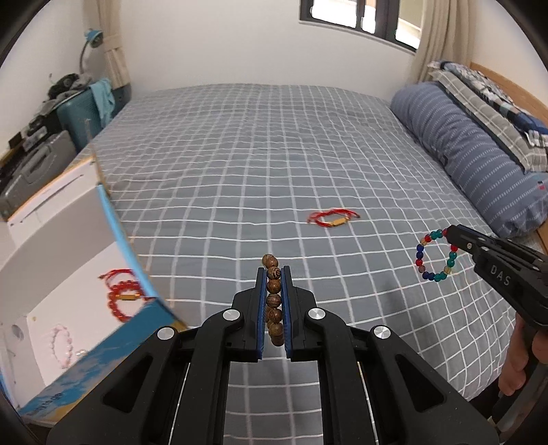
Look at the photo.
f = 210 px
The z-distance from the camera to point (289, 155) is 22 inches.
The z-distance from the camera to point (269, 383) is 8 inches.
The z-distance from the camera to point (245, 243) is 13 inches.
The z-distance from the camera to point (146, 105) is 32 inches.
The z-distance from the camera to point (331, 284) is 11 inches.
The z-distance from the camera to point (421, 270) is 8 inches.
